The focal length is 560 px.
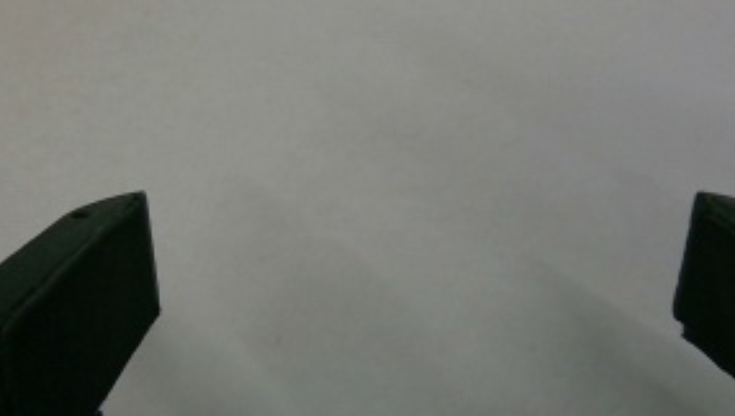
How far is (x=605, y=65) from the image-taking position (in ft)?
0.50

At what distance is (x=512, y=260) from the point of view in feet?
0.41

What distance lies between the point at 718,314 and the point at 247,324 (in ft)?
0.28

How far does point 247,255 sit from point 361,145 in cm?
3.9

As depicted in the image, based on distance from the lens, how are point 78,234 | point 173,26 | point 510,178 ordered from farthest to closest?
point 173,26
point 510,178
point 78,234

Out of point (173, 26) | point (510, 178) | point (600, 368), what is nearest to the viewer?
point (600, 368)

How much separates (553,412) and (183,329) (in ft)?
0.25

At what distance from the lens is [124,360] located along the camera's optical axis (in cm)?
8.1

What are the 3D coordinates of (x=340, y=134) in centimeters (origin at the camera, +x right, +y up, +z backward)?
(-0.7, 1.9, -14.4)

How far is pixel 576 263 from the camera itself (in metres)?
0.13

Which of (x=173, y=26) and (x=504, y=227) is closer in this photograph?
(x=504, y=227)

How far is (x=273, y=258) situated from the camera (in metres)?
0.13

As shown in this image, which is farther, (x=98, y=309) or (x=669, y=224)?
(x=669, y=224)

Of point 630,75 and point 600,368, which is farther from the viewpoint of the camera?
point 630,75

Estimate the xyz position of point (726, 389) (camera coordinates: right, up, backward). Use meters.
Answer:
(0.071, -0.036, -0.113)

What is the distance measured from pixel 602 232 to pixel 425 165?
1.73 inches

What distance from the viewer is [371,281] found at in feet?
0.41

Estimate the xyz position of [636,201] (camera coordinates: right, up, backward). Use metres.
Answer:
(0.064, 0.002, -0.133)

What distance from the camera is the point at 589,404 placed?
112mm

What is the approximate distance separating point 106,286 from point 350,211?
6.6cm

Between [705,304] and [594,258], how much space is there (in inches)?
1.62

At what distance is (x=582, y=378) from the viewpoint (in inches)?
4.50

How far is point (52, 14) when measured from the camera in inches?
6.57
